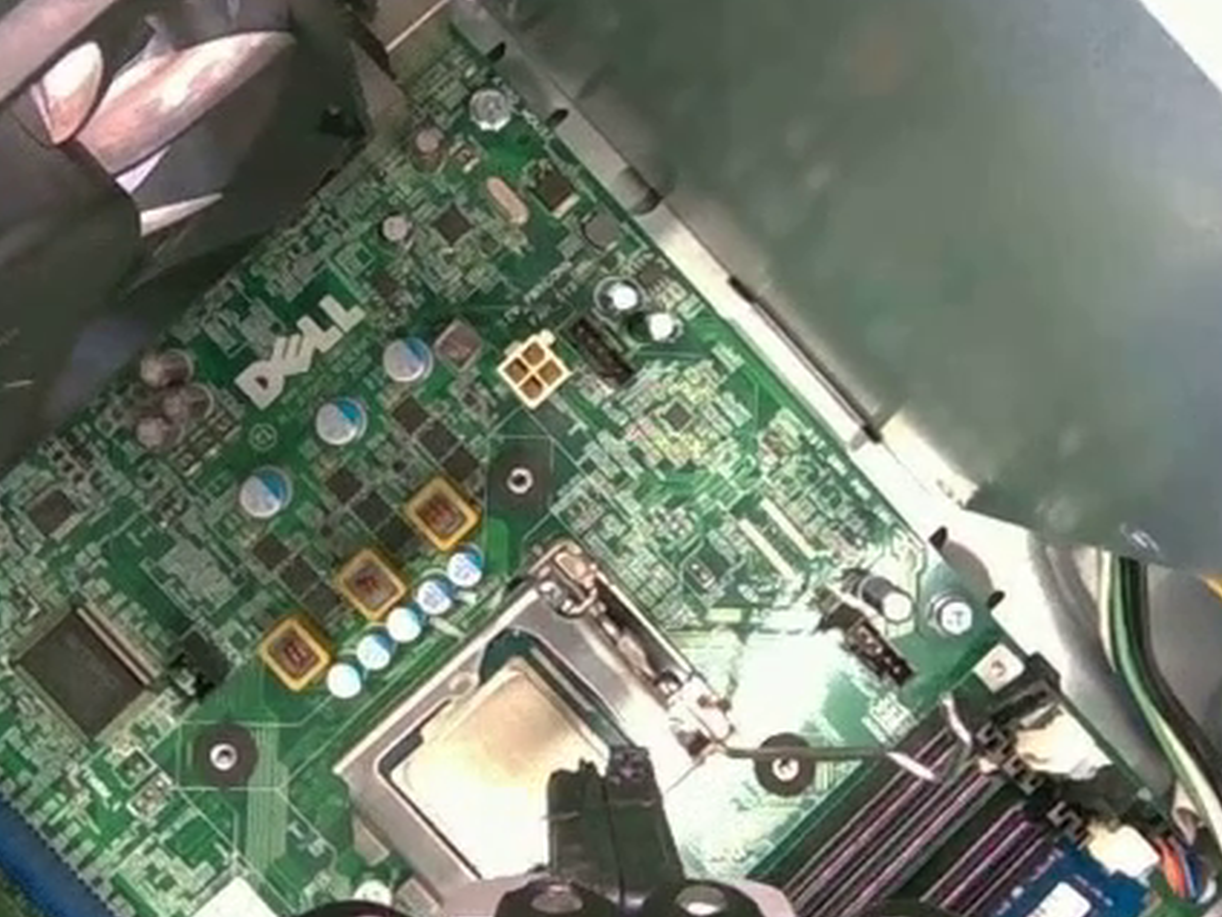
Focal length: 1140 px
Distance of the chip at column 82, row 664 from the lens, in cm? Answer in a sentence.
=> The camera is separated from the chip at column 82, row 664 by 20.9 cm.
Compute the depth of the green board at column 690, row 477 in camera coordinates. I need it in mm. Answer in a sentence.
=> From the viewpoint of this photo, the green board at column 690, row 477 is 220 mm away.
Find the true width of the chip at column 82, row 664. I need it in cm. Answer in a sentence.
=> From the image, the width of the chip at column 82, row 664 is estimated at 2.0 cm.
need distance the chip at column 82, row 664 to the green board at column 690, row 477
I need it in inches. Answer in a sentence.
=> Taking depth into account, the chip at column 82, row 664 and the green board at column 690, row 477 are 4.7 in apart.
